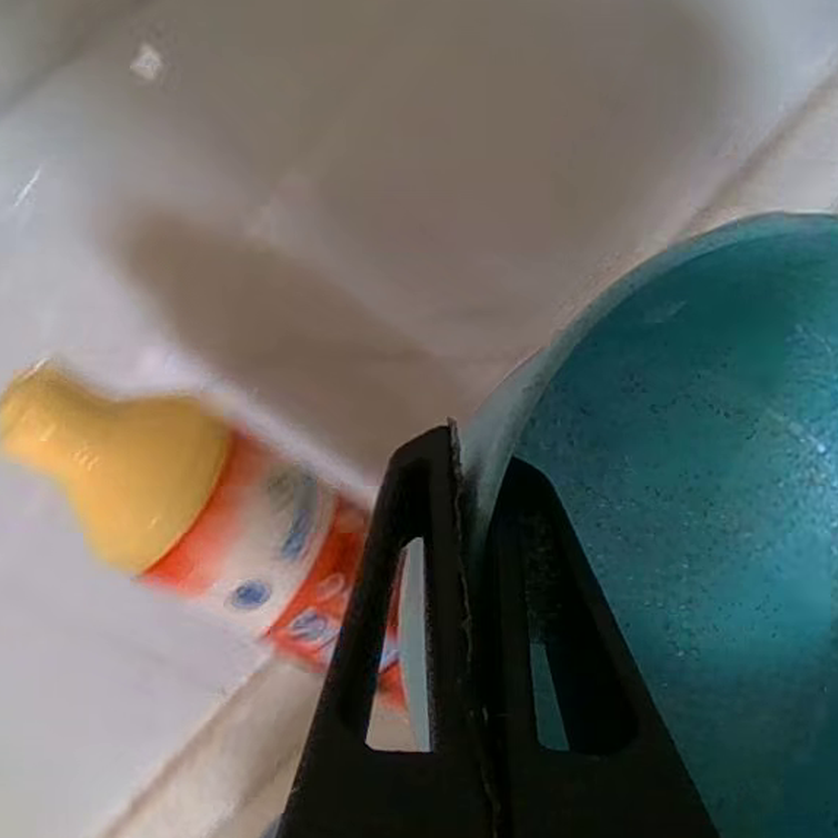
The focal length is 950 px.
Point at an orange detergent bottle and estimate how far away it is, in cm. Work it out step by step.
Position in the image: (210, 517)
Edges: (140, 578), (220, 421)
Size in pixels = √((220 − 140)² + (578 − 421)²) = 176 px
True size ≈ 5.4 cm
Depth = focal length × true size ÷ size in pixels = 950 × 5.4 ÷ 176 = 29.1 cm
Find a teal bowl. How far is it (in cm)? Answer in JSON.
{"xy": [821, 422], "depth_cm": 16.3}
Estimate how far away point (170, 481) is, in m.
0.280
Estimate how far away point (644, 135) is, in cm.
37.2
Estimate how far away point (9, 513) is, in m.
0.418
